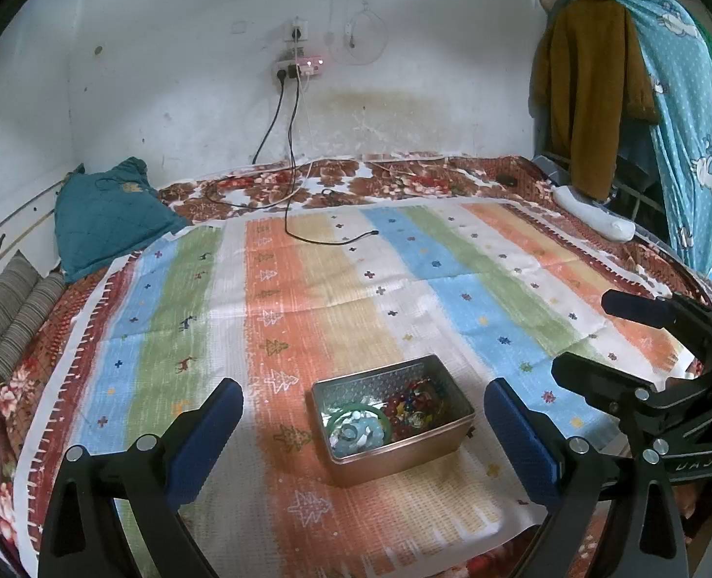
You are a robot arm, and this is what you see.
What is the distance between the camera and the spot at pixel (426, 386), in cm? Answer: Roughly 33.0 cm.
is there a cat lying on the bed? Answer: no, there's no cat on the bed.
Can you tell if the spot at pixel (490, 256) is closer to the camera than the striped bedspread at (337, 289)? Answer: No.
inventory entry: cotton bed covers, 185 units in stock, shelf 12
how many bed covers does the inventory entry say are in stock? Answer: 185 units
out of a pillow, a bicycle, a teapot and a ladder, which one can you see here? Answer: pillow
How much further away from here is the spot at pixel (422, 157) than the spot at pixel (539, 388), in cm? Answer: Roughly 80.0 cm.
which is deeper the spot at pixel (337, 302) or the rectangular metal tin at (443, 444) Answer: The spot at pixel (337, 302).
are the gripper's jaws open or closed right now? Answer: they're open
